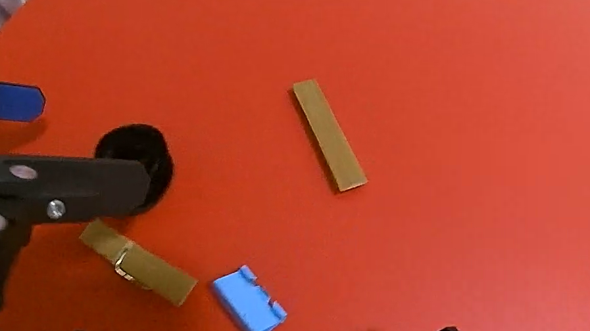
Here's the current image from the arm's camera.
- Measure the long tan strip at (344,165) to the small blue block at (237,290), straight line. Round it.
- Somewhere around 7 centimetres.
